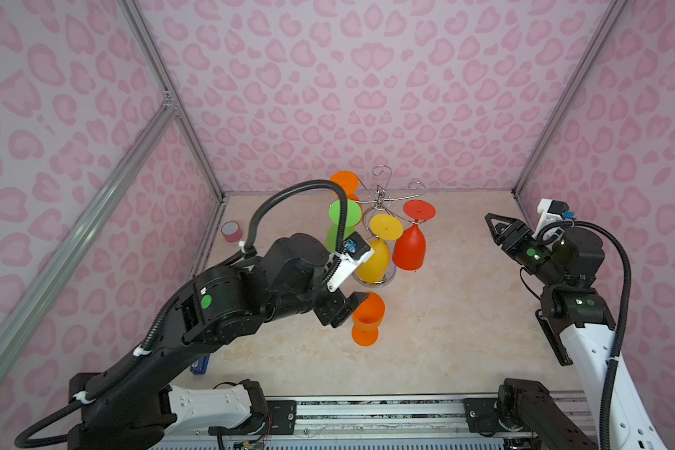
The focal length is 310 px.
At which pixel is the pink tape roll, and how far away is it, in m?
(232, 232), 1.043 m
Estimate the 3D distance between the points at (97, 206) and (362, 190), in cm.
58.1
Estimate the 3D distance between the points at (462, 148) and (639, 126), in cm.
47.1
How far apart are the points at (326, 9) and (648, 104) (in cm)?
80.4
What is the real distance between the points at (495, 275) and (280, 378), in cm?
70.8
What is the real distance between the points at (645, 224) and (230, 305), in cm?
93.1
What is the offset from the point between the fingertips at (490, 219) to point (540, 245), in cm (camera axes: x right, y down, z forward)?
5.3, 5.1, -10.0
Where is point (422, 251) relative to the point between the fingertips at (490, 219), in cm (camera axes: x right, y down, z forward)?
-13.8, 8.2, 8.0
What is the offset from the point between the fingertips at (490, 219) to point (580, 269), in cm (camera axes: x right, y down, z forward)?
5.8, 8.2, -20.1
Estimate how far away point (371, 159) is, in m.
1.159
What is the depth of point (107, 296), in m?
0.725
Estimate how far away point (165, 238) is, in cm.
94.0
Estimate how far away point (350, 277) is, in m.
0.473
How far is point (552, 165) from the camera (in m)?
1.073
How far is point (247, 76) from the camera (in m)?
0.918
